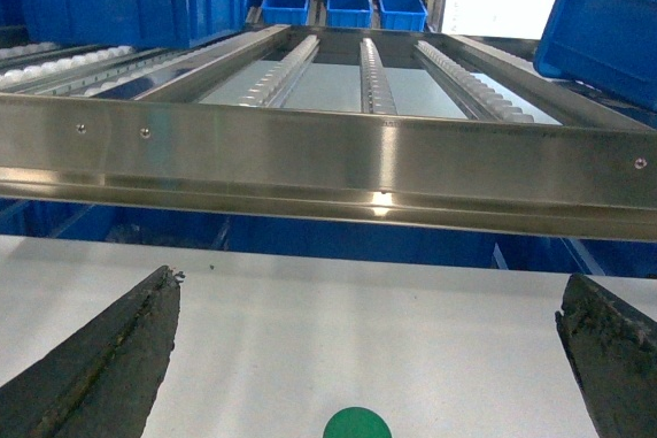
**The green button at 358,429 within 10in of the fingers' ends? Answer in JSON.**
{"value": true}

